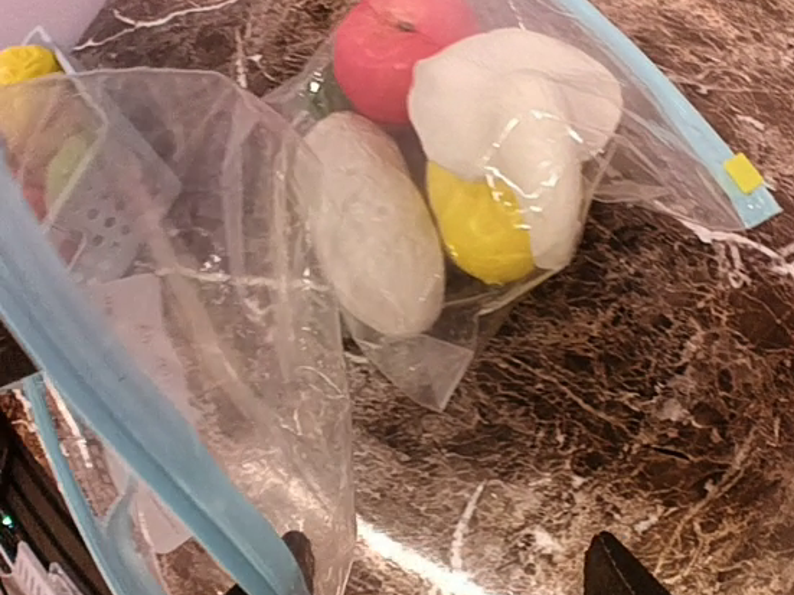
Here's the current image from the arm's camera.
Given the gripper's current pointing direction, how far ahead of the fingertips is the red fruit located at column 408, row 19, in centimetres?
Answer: That'd be 17.1 cm.
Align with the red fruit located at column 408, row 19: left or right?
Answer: Left, that's it.
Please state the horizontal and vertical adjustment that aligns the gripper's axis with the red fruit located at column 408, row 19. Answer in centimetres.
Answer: It's 1.9 cm left and 12.0 cm up.
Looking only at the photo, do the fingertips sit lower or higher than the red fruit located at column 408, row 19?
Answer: The fingertips are lower in the photo.
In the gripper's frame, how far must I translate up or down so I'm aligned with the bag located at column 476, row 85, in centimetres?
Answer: The gripper should go 8.8 cm up.
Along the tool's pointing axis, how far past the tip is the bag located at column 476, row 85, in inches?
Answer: 4.7 in forward.
